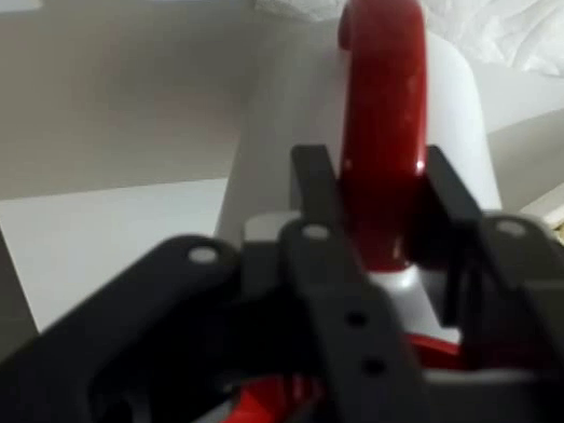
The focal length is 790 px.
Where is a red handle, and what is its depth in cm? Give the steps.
Location: (383, 18)
Opposite edges: (344, 129), (423, 129)
Size in pixels = 423 - 344 = 79 px
Real size ~ 1.6 cm
Depth = focal length * real size / size in pixels = 790 * 1.6 / 79 = 16.0 cm
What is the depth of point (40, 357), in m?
0.10
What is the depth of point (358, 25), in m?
0.17
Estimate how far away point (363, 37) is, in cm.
16.5
